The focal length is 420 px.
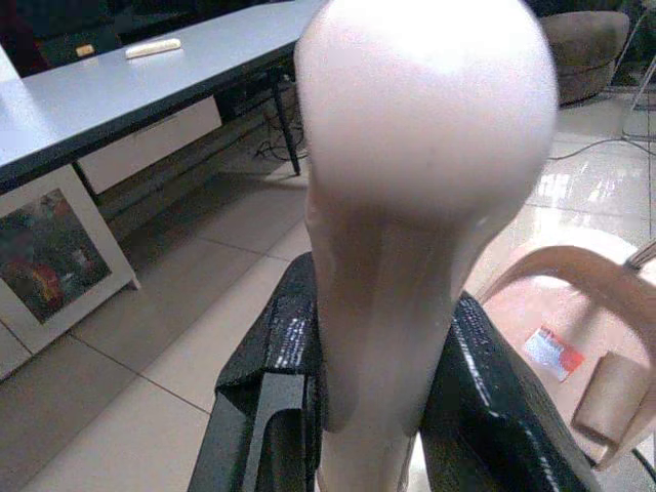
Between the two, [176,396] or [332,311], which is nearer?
[332,311]

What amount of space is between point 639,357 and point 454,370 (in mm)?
599

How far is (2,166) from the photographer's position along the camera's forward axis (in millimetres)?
463

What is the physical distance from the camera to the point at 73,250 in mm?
1192

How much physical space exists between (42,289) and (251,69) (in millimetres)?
889

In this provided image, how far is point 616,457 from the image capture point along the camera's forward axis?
1.666 ft

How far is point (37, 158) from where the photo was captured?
19.35 inches

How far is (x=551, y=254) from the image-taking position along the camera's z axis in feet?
1.820

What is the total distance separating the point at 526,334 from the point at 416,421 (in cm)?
58.1

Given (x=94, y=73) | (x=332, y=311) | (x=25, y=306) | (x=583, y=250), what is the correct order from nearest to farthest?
(x=332, y=311)
(x=583, y=250)
(x=94, y=73)
(x=25, y=306)

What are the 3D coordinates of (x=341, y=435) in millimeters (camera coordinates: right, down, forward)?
(2, 34, 75)

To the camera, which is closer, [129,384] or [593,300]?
[593,300]

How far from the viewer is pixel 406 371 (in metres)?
0.062

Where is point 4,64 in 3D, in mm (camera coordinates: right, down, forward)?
(-792, -433, 1005)

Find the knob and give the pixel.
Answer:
(431, 154)

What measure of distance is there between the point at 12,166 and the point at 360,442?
21.94 inches

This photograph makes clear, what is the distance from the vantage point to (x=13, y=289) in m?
1.085

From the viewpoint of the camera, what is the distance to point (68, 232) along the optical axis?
1.171 metres
